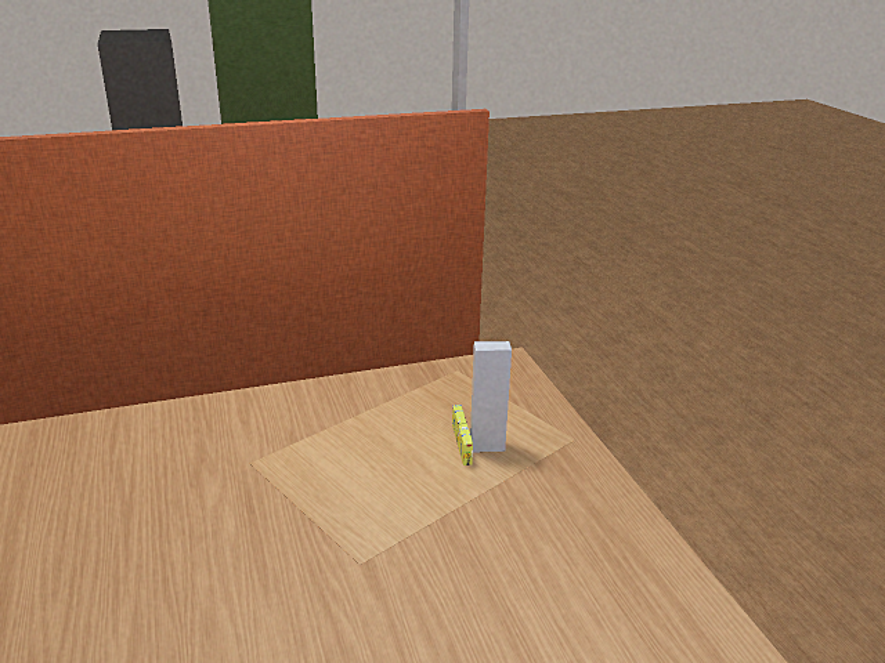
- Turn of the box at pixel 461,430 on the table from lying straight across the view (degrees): 82
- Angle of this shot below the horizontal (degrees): 28
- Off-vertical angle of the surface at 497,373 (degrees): 0
